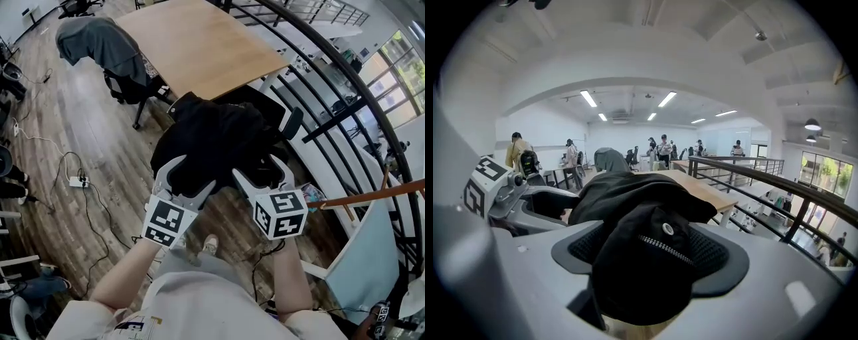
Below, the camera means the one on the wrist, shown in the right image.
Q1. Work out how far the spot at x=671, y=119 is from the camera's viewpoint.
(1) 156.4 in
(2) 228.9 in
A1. 2

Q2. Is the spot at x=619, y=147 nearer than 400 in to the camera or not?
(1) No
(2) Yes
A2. 2

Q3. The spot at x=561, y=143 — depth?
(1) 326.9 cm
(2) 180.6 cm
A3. 1

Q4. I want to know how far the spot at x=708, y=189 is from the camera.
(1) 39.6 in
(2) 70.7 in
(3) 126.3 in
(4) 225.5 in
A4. 1

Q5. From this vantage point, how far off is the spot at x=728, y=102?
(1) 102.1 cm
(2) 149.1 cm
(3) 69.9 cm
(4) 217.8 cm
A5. 2

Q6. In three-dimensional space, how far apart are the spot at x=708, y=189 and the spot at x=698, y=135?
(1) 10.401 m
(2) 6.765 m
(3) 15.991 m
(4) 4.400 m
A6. 2

